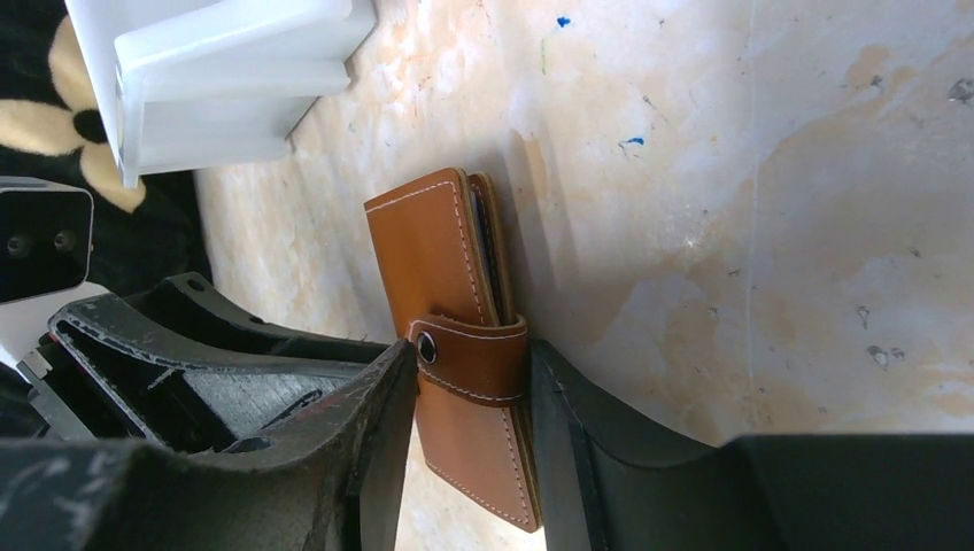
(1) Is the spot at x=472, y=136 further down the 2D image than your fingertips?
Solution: no
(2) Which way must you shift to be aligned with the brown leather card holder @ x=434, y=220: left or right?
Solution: left
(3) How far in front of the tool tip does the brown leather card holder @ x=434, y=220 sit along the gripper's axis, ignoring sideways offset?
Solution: 2.6 cm
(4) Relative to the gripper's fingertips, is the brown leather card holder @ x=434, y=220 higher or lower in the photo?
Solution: higher
